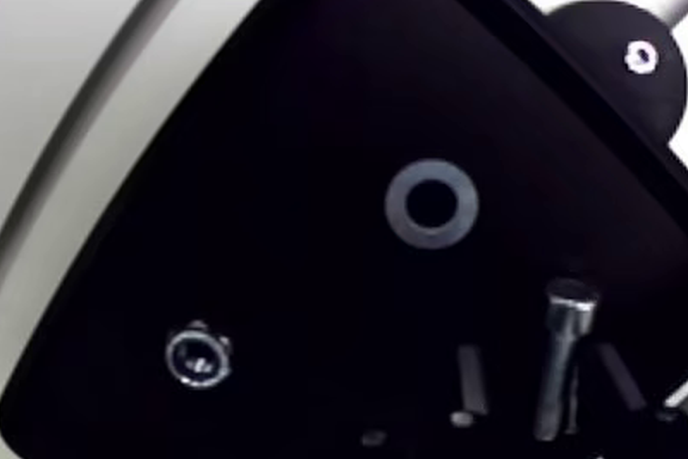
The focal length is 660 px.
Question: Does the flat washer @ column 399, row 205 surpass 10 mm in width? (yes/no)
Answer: yes

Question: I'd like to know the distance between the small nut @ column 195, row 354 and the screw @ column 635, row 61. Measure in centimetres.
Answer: 14.0

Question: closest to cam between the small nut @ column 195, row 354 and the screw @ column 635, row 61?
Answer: screw

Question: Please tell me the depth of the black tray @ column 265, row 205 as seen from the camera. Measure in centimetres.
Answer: 16.4

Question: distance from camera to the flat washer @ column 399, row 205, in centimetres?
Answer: 16.5

